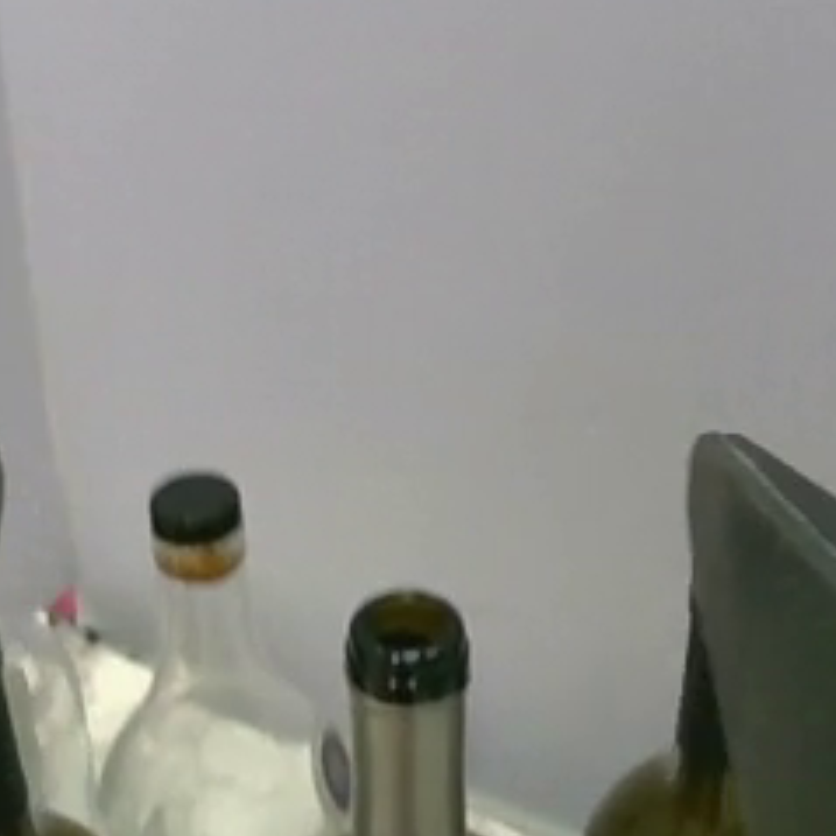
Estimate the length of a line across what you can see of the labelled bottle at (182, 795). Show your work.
Real size: about 7.4 cm
Edges: (99, 802), (315, 784)
Size in pixels = sqrt((315 - 99)^2 + (802 - 784)^2) = 217 px
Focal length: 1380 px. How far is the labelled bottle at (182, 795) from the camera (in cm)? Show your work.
Depth = focal length * real size / size in pixels = 1380 * 7.4 / 217 = 47.1 cm
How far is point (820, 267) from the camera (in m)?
0.501
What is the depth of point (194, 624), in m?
0.437
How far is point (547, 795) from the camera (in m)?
0.681
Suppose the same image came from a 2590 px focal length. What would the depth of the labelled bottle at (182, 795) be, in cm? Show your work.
Depth = focal length * real size / size in pixels = 2590 * 7.4 / 217 = 88.3 cm
